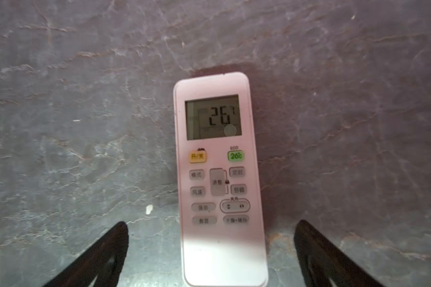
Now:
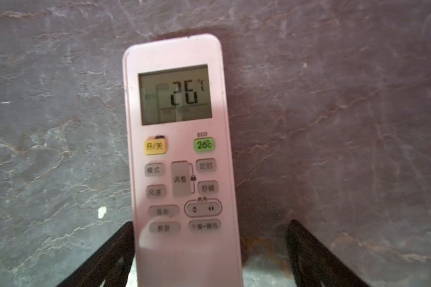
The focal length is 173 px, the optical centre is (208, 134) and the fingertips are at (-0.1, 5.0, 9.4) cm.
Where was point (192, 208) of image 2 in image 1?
[226, 205]
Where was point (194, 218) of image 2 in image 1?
[228, 213]
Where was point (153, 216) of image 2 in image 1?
[195, 211]
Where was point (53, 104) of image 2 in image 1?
[113, 122]
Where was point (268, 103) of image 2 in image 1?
[285, 123]
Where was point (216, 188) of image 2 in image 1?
[245, 190]
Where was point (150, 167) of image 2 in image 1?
[193, 172]
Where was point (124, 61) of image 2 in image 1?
[174, 91]
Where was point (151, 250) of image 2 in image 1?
[193, 239]
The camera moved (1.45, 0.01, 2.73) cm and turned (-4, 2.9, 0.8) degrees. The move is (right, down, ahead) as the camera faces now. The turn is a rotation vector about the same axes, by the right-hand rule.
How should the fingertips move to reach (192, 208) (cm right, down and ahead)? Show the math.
Match in image 1: (226, 205)
Lens distortion: small
With the camera's turn undone = (226, 205) rotated by (4, -2.9, -0.8) degrees = (218, 191)
Disparity in x = 218 − 192 = 26 px
Pixels from centre = 218 − 208 = 10 px
Depth = (focal length × move right − pixels from centre × move ahead) ÷ disparity = (173 × 1.45 − 10 × 2.73) ÷ 26 = (250.85 − 27.3) ÷ 26 = 223.55 ÷ 26 = 8.6 cm
Right of the camera ≈ -0.8 cm
Down from the camera ≈ 3.4 cm
Offset = (right, down, depth) − fingertips = (-0.8, 3.4, 8.6) − (-0.1, 5.0, 9.4) = (-0.7, -1.6, -0.8) cm
If I closed now, would that point be between the fingertips? maybe
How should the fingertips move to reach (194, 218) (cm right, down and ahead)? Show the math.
Match in image 1: (228, 213)
Lens distortion: small
With the camera's turn undone = (228, 213) rotated by (4, -2.9, -0.8) degrees = (220, 198)
Disparity in x = 220 − 194 = 26 px
Pixels from centre = 220 − 208 = 12 px
Depth = (focal length × move right − pixels from centre × move ahead) ÷ disparity = (173 × 1.45 − 12 × 2.73) ÷ 26 = (250.85 − 32.76) ÷ 26 = 218.09 ÷ 26 = 8.4 cm
Right of the camera ≈ -0.7 cm
Down from the camera ≈ 3.8 cm
Offset = (right, down, depth) − fingertips = (-0.7, 3.8, 8.4) − (-0.1, 5.0, 9.4) = (-0.6, -1.2, -1.0) cm
If I closed now, would that point be between the fingertips? maybe
